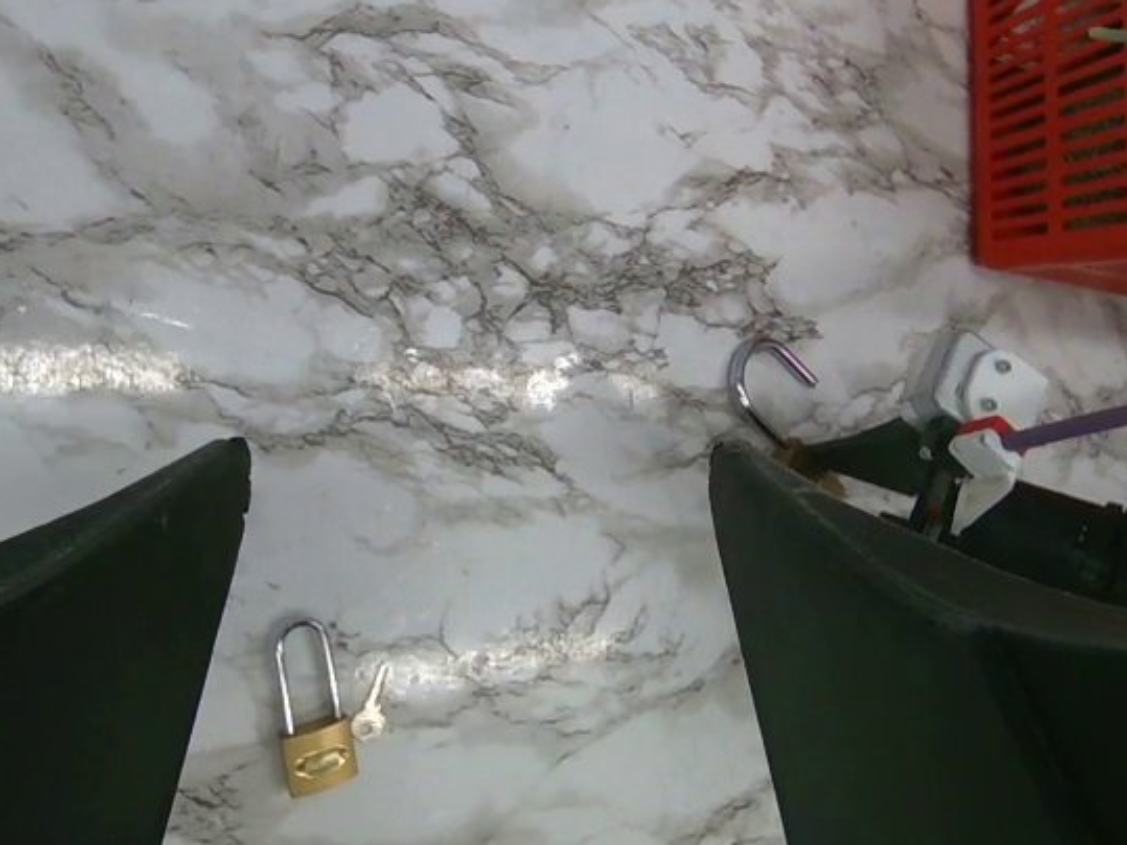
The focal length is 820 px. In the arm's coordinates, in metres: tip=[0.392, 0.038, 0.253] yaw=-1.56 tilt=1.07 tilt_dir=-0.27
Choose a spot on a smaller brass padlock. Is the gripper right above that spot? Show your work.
Smaller brass padlock: at (314, 737)
Going straight down, the gripper lands at: (254, 465)
Error right in the image ≈ 0.027 m
Error up in the image ≈ -0.116 m
Image right, in the arm's axes = (cos(yaw), sin(yaw)) = (cos(-1.56), sin(-1.56)) = (0.011, -1.000)
Image up, in the arm's axes = (-sin(yaw), cos(yaw)) = (1.000, 0.011)
Move = error right × image right + error up × image up = 0.027 × (0.011, -1.000) + (-0.116) × (1.000, 0.011) = (-0.116, -0.028) m
New position = tip + move = (0.392, 0.038) + (-0.116, -0.028) = (0.276, 0.010) m
Length of the move = √((-0.116)² + (-0.028)²) = 0.119 m
Lined up (within 0.02 m)? 0.119 ≥ 0.02, so no
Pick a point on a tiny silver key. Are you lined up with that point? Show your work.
Tiny silver key: at (373, 701)
Going straight down, the gripper lands at: (254, 465)
Error right in the image ≈ 0.057 m
Error up in the image ≈ -0.108 m
Image right, in the arm's axes = (cos(yaw), sin(yaw)) = (cos(-1.56), sin(-1.56)) = (0.011, -1.000)
Image up, in the arm's axes = (-sin(yaw), cos(yaw)) = (1.000, 0.011)
Move = error right × image right + error up × image up = 0.057 × (0.011, -1.000) + (-0.108) × (1.000, 0.011) = (-0.107, -0.058) m
New position = tip + move = (0.392, 0.038) + (-0.107, -0.058) = (0.285, -0.020) m
Length of the move = √((-0.107)² + (-0.058)²) = 0.122 m
Lined up (within 0.02 m)? 0.122 ≥ 0.02, so no
